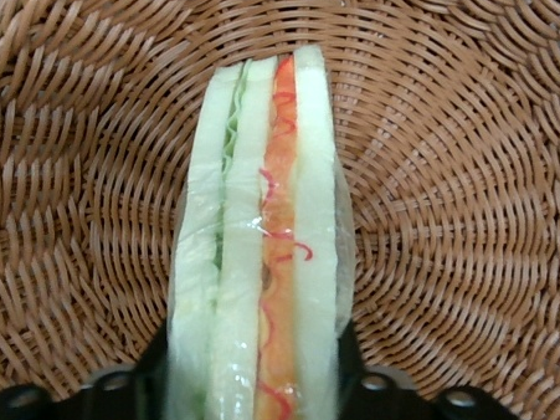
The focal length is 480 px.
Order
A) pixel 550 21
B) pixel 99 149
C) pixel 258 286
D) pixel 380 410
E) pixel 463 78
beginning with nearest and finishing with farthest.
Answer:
pixel 380 410, pixel 258 286, pixel 550 21, pixel 463 78, pixel 99 149

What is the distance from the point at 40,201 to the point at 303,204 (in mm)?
132

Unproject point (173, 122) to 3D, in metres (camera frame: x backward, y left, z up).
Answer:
(-0.219, 0.048, 0.040)

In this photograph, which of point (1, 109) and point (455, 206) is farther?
point (455, 206)

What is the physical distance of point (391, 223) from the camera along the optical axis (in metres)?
0.22

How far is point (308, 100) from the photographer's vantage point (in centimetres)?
16.8

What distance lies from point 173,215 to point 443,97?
0.437 feet

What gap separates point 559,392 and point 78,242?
0.23 m

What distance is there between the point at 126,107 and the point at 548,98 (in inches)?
7.17

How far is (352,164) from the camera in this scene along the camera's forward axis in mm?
212

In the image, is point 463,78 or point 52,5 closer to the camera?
point 52,5

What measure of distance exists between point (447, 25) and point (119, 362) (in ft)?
0.72

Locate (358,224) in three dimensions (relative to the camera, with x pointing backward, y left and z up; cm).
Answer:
(-21.8, -3.6, -0.6)

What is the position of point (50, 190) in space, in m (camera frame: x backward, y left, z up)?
(-0.216, 0.101, 0.009)

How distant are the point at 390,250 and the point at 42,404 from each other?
153mm

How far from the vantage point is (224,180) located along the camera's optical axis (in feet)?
0.52

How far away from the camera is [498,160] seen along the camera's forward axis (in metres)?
0.20

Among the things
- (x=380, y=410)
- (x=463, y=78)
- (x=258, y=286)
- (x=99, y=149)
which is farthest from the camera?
(x=99, y=149)

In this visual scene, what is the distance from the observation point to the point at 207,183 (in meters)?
0.16

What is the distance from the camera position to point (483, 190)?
0.21 m

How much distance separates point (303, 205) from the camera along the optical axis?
0.14 meters

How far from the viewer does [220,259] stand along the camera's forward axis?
0.457 ft

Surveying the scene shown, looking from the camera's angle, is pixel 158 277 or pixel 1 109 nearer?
pixel 1 109
